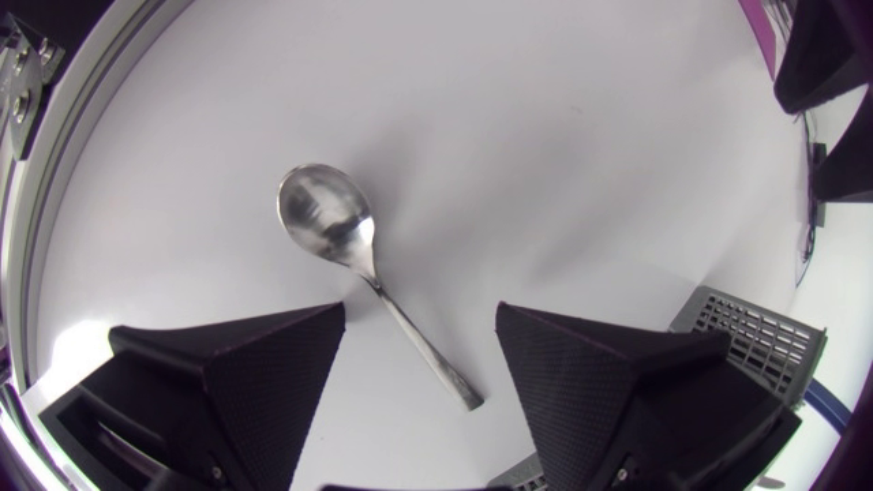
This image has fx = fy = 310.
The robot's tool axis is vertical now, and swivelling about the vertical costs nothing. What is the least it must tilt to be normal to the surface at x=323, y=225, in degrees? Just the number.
13
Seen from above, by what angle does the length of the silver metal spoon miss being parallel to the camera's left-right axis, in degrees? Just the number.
55
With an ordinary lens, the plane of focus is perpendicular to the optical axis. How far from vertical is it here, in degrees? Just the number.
72
